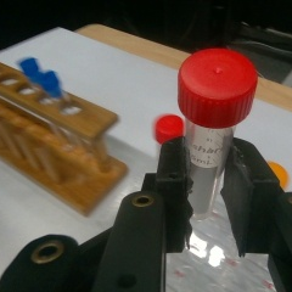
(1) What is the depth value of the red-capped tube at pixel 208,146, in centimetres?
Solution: That's 7.4 centimetres.
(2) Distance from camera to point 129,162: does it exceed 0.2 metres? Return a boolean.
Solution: True
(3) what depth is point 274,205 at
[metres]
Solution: Roughly 0.069 metres from the viewpoint.
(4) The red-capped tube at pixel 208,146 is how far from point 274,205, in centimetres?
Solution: approx 2.4 centimetres
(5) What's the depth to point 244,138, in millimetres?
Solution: About 334 millimetres.
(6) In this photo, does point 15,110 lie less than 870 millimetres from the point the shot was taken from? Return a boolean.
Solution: True
